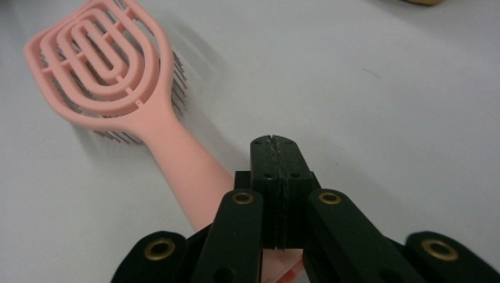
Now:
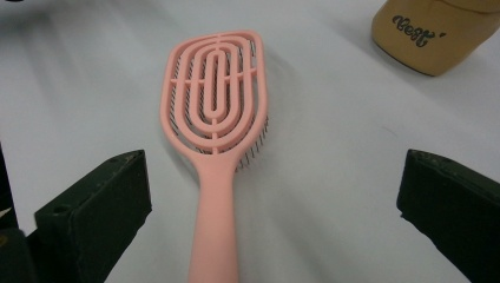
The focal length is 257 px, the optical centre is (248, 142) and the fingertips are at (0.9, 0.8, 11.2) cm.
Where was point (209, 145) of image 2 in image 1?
[129, 102]
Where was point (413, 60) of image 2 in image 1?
out of view
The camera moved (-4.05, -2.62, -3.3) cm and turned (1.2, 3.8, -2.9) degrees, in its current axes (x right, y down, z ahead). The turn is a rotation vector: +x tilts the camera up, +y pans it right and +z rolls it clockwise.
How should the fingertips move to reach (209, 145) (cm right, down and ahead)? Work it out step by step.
In image 1: (129, 102)
Lens distortion: small
With the camera's turn undone = (129, 102) rotated by (-1.2, -3.8, 2.9) degrees = (110, 100)
Parallax in x = 110 - 209 = -99 px
Pixels from centre = 110 - 248 = -138 px
Depth = (focal length * move right - pixels from centre * move ahead) / parallax = (257 * (-4.05) - (-138) * (-3.3)) / (-99) = (-1040.85 - 455.4) / (-99) = -1496.25 / (-99) = 15.1 cm
Right of the camera = (x - centre x) * depth / focal length = (209 - 248) * 15.1 / 257 = -2.3 cm
Down from the camera = (y - centre y) * depth / focal length = (145 - 142) * 15.1 / 257 = 0.2 cm
Offset = (right, down, depth) - fingertips = (-2.3, 0.2, 15.1) - (0.9, 0.8, 11.2) = (-3.2, -0.6, 3.9) cm
Between the fingers? no
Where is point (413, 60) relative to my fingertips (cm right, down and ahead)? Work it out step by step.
In image 1: out of view, so can't triangulate
Estimated depth: about 20.5 cm
Right of the camera: about 13.3 cm
Down from the camera: about -6.6 cm
Offset = (right, down, depth) - fingertips = (13.3, -6.6, 20.5) - (0.9, 0.8, 11.2) = (12.4, -7.4, 9.3) cm
Between the fingers? no
